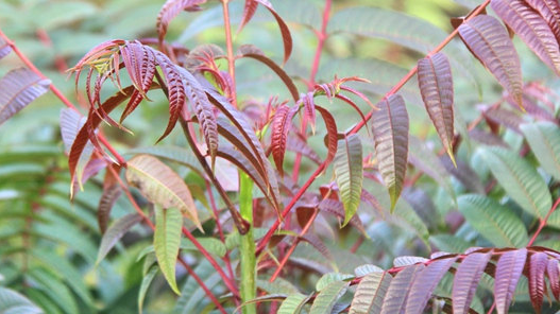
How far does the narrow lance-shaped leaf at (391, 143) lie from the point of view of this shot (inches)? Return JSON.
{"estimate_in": 22.8}

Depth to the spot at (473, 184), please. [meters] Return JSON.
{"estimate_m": 0.778}

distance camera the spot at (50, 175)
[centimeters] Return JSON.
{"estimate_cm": 86.6}

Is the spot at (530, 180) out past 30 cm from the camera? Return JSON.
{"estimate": true}

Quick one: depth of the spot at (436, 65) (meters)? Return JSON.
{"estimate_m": 0.597}

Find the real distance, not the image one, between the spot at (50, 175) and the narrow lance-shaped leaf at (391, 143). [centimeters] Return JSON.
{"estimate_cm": 37.0}

